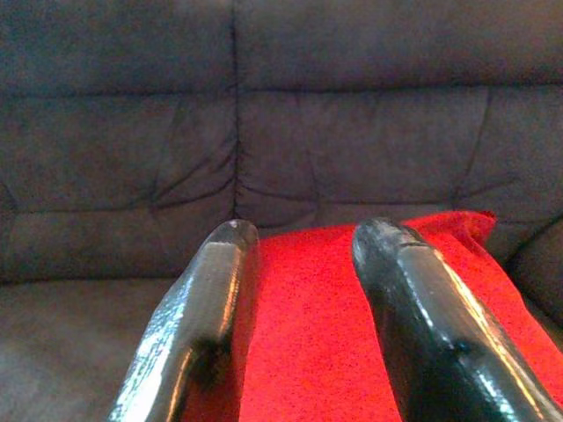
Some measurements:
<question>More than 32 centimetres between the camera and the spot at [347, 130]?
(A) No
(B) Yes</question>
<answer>(B)</answer>
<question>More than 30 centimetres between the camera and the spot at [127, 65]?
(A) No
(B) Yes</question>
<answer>(B)</answer>
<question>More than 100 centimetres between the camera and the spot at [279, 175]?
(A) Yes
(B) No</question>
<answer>(B)</answer>
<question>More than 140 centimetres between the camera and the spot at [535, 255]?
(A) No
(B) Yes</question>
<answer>(A)</answer>
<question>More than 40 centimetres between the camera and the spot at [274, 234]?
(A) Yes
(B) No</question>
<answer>(A)</answer>
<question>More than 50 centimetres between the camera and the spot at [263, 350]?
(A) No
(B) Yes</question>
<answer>(A)</answer>
